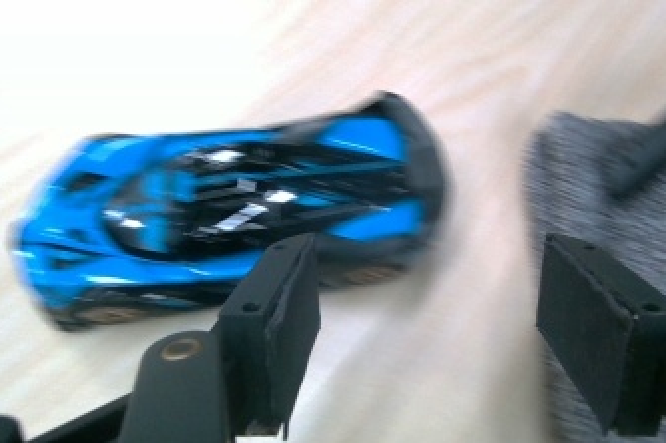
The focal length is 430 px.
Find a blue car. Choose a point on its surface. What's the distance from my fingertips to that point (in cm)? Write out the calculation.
Where the fingertips would meet: pixel (424, 268), depth ≈ 11.4 cm
Blue car: pixel (156, 216), depth ≈ 14.6 cm
Forward = object depth − fingertip depth = 14.6 − 11.4 = 3.2 cm
Right of the fingertips ≈ -8.8 cm
Down from the fingertips ≈ -1.5 cm
Total distance = √(forward² + right² + down²) = √(3.2² + (-8.8)² + (-1.5)²) = 9.5 cm
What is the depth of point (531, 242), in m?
0.186
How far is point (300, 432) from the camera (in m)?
0.148
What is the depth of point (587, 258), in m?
0.086
